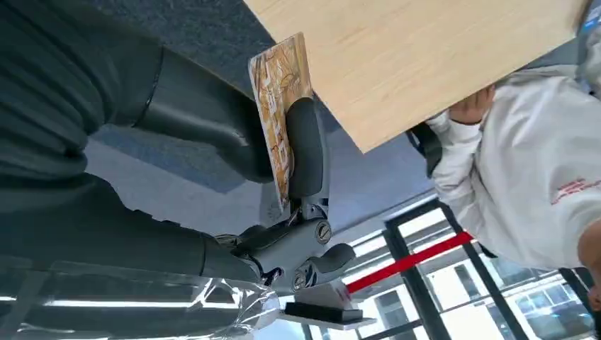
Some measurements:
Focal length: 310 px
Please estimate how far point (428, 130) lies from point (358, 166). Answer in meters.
1.43
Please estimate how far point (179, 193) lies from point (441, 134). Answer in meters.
1.58
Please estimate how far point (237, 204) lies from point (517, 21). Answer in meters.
2.03
